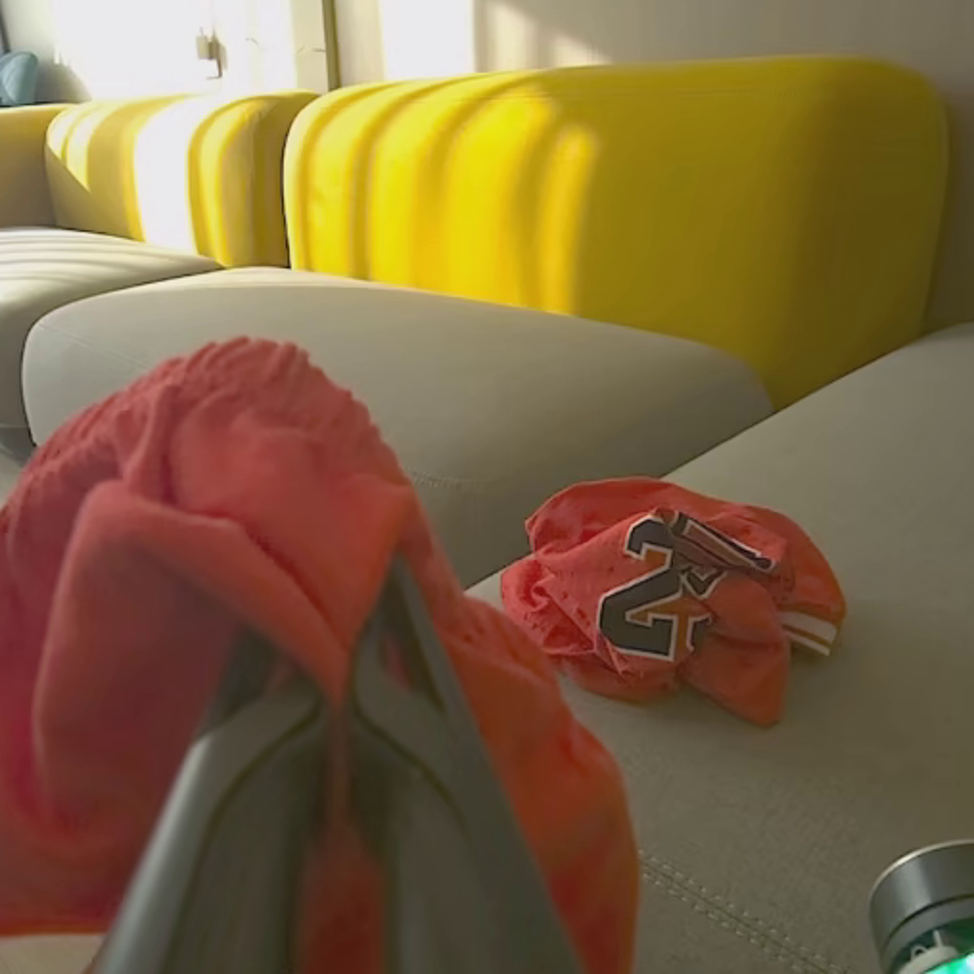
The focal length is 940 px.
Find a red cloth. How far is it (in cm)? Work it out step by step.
Location: (670, 589)
Edges: (526, 558), (833, 642)
Span in pixels = sqrt((833 - 526)**2 + (642 - 558)**2) = 318 px
True span ~ 18.3 cm
Depth = focal length * true span / span in pixels = 940 * 18.3 / 318 = 54.1 cm
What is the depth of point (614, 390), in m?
1.07
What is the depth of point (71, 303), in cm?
168.9
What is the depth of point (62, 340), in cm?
159.3
